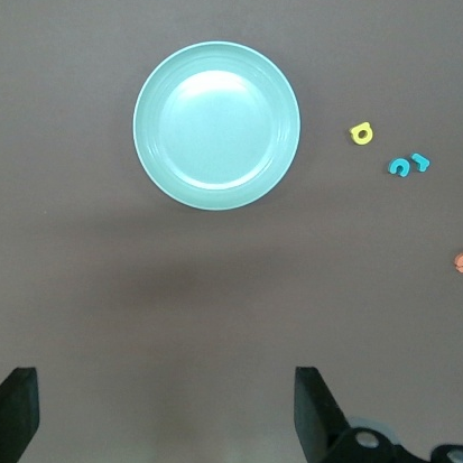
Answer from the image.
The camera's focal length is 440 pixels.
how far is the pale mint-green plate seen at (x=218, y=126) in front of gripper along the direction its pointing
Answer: 0.382m.
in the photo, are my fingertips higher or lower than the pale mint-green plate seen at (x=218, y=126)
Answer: Lower.
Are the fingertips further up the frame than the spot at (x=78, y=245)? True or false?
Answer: False.
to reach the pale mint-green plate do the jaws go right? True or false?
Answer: True.
